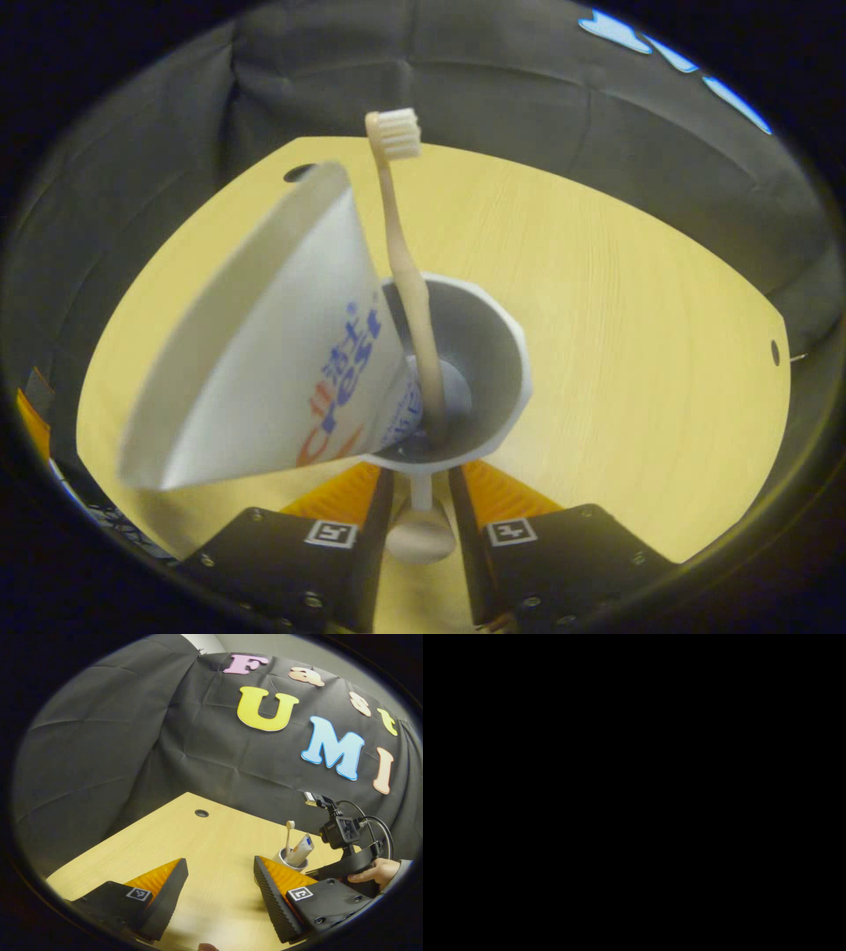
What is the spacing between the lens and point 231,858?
0.383 m

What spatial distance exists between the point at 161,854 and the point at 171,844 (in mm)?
56

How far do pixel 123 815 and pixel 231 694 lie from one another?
1206mm

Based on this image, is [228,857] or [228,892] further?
[228,857]

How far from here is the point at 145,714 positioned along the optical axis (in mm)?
702

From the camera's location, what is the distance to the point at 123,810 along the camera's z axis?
86.4 centimetres

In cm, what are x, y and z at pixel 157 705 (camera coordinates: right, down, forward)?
(-38.4, -68.0, 74.3)

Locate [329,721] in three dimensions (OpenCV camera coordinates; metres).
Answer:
(0.719, -0.518, 0.536)

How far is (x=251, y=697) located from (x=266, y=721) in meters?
0.230

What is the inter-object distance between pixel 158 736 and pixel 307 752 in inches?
38.69

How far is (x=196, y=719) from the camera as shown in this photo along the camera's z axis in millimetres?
807

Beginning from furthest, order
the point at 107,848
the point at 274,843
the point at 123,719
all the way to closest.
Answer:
the point at 123,719 > the point at 274,843 > the point at 107,848

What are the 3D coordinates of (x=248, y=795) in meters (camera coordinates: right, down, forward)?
(0.211, 0.021, 0.791)

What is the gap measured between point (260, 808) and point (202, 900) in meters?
0.662

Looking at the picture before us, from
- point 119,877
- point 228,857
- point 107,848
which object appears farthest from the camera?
point 228,857

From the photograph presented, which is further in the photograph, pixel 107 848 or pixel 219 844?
pixel 219 844

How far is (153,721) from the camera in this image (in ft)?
2.634

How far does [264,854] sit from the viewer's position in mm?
427

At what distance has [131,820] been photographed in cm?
98.1

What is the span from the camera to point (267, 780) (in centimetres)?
74.5

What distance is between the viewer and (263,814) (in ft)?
2.558

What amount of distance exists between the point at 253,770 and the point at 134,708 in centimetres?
83.6

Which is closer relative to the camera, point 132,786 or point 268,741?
point 268,741
